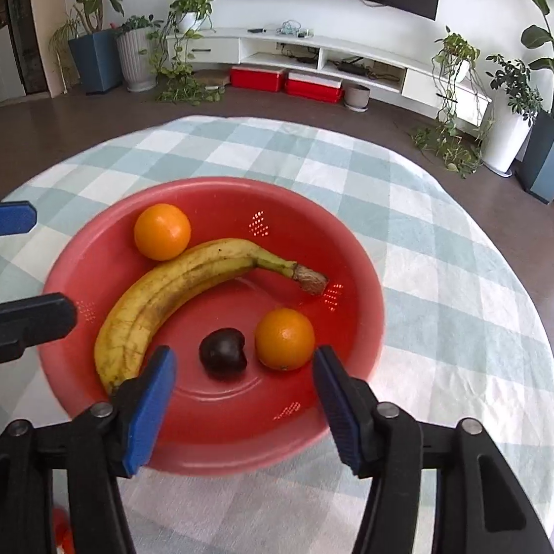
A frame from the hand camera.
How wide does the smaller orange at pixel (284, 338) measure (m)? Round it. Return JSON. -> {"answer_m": 0.04}
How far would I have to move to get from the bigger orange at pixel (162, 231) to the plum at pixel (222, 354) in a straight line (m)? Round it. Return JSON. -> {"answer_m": 0.09}
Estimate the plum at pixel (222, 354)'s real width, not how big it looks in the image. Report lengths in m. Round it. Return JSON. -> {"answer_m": 0.03}
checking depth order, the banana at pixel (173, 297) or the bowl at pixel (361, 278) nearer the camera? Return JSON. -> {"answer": "bowl"}
